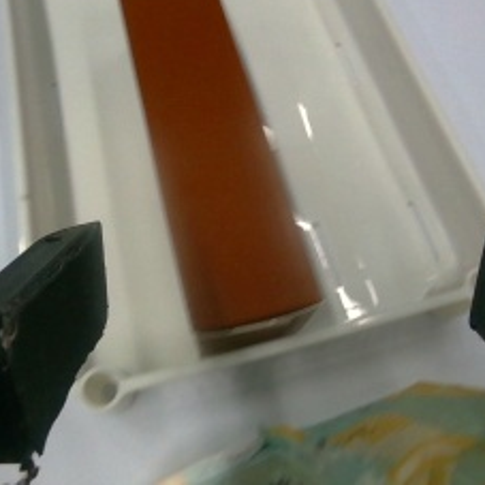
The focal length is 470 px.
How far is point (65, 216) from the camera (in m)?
0.227
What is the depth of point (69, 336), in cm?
7.9
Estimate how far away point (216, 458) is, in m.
0.170
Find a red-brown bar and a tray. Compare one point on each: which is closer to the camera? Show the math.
Red-brown bar: at (248, 278), depth ≈ 16.6 cm
Tray: at (396, 214), depth ≈ 24.8 cm
Comparison: 16.6 < 24.8
Closer to the camera: red-brown bar
